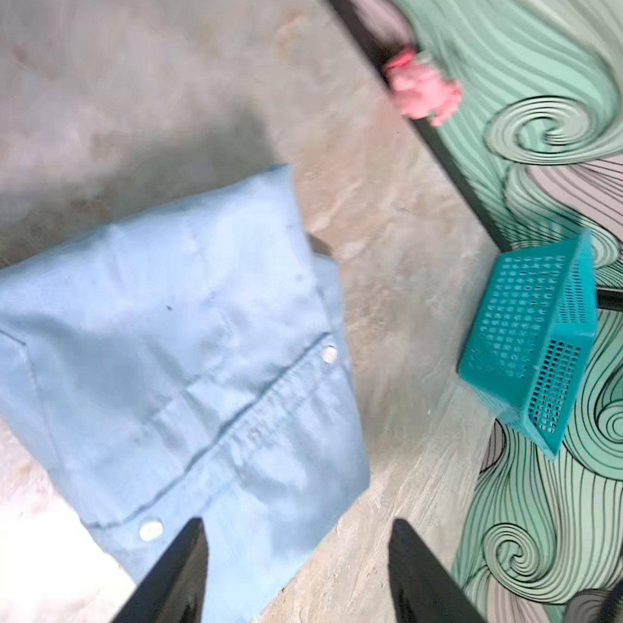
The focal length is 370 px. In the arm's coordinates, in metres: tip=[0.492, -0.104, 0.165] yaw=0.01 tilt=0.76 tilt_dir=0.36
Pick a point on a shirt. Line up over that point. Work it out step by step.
Shirt: at (167, 353)
Going straight down, the gripper lands at: (127, 389)
Offset right in the image ≈ 0.023 m
Offset up in the image ≈ 0.012 m
Image right, in the arm's axes = (cos(yaw), sin(yaw)) = (cos(0.01), sin(0.01)) = (1.000, 0.010)
Image up, in the arm's axes = (-sin(yaw), cos(yaw)) = (-0.010, 1.000)
Move = offset right * image right + offset up * image up = 0.023 * (1.000, 0.010) + 0.012 * (-0.010, 1.000) = (0.023, 0.012) m
Target = tip + move = (0.492, -0.104) + (0.023, 0.012) = (0.515, -0.092) m
Distance to move = sqrt(0.023^2 + 0.012^2) = 0.026 m
Lined up to begin with (within 0.02 m)? 0.026 >= 0.02, so no
